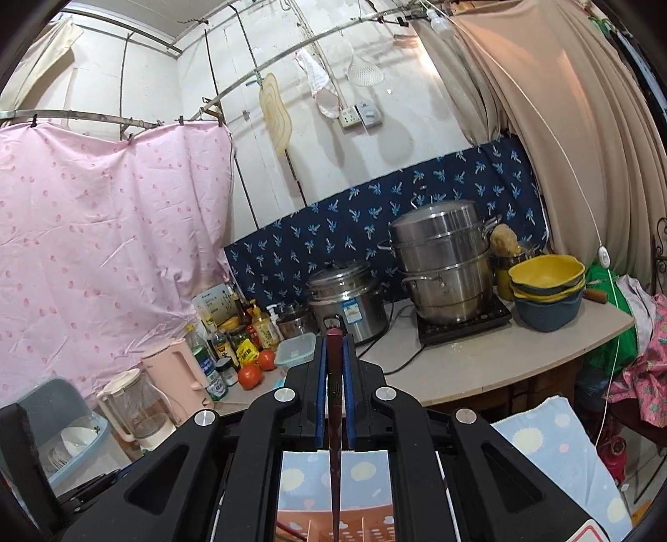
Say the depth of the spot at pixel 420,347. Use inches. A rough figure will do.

About 28 in

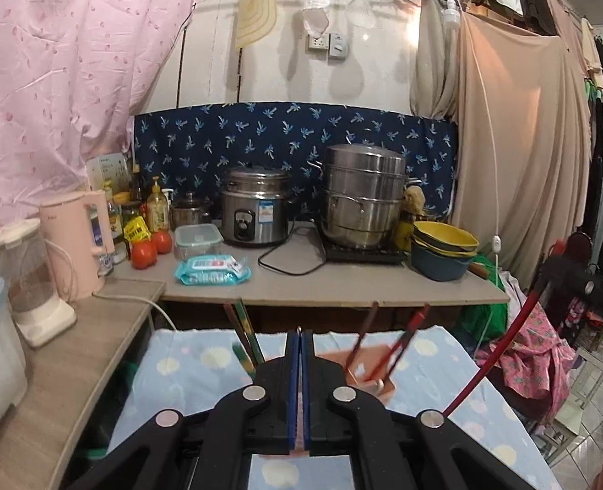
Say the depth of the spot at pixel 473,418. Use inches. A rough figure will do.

About 14 in

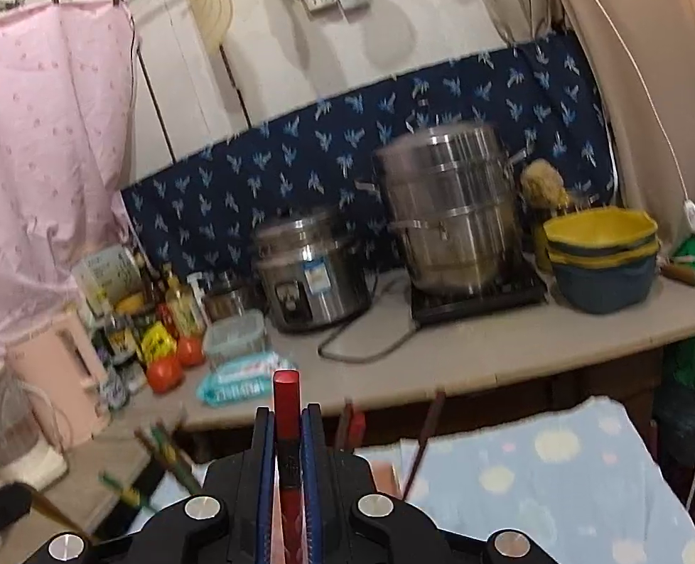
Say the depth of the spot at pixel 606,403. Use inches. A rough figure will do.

About 21 in

